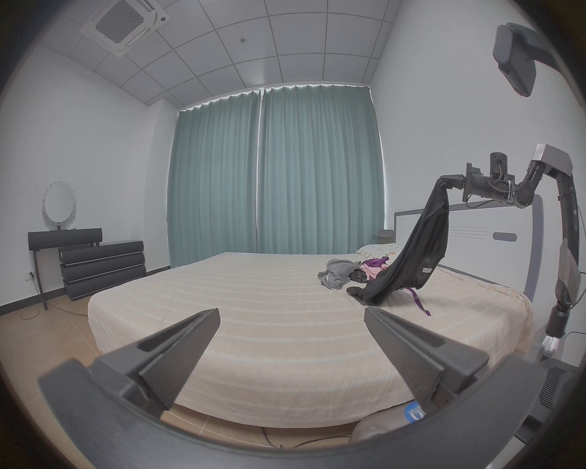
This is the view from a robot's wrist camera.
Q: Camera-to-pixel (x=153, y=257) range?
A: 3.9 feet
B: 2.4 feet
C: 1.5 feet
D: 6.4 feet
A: D
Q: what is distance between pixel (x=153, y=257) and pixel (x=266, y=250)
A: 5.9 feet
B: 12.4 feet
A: A
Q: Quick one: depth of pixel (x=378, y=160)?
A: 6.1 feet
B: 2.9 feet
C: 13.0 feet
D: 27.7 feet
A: A
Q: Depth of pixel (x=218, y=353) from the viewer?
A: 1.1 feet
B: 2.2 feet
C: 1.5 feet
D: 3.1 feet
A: A
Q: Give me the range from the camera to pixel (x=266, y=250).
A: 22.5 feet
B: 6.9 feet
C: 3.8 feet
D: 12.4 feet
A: B
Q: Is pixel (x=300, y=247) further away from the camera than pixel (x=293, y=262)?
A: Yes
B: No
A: A
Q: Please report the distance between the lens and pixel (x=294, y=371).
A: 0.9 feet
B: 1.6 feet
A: A
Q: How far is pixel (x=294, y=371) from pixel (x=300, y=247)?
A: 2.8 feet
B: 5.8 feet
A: B
